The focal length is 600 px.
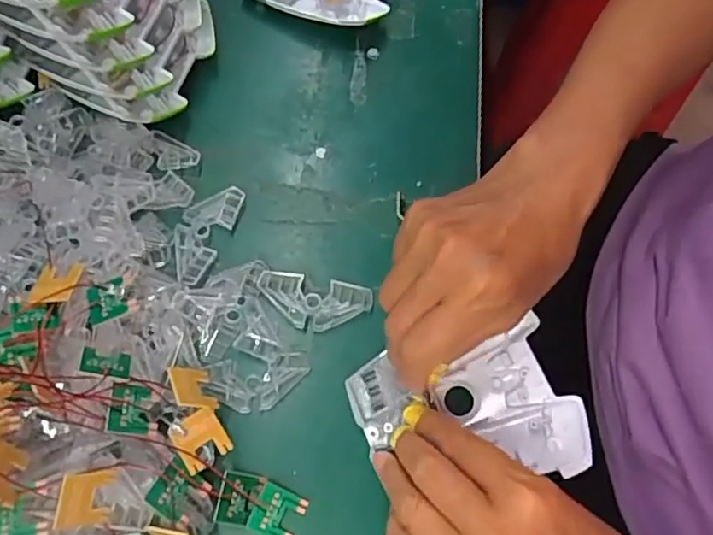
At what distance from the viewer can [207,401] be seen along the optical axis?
316 mm

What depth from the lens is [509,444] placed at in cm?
32.6

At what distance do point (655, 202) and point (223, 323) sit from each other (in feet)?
1.03

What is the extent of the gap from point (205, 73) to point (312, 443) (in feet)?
0.86

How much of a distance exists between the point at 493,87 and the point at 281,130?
0.54 meters

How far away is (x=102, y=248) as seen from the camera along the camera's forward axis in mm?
341

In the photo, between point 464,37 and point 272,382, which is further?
point 464,37

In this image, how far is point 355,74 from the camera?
1.365ft

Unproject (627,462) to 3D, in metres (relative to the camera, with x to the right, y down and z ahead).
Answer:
(0.179, 0.129, 0.420)

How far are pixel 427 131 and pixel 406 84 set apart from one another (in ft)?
0.13

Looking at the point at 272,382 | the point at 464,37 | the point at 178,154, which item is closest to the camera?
the point at 272,382

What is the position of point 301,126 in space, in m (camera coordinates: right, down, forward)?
(-0.038, -0.096, 0.399)

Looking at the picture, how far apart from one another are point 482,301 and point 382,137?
6.84 inches

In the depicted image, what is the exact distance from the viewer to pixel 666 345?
39.0cm

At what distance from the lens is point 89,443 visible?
29.7 centimetres

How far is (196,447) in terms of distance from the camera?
30.3 centimetres

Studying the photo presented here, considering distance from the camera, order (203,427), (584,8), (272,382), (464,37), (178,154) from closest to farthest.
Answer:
(203,427) → (272,382) → (178,154) → (464,37) → (584,8)

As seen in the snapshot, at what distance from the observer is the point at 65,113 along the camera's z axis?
0.38 metres

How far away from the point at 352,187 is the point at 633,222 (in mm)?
212

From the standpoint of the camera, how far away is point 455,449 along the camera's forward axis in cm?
28.4

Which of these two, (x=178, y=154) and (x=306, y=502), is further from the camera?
(x=178, y=154)

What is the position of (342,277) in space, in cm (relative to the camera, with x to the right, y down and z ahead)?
(-0.9, 0.5, 36.8)

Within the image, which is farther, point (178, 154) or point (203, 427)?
point (178, 154)
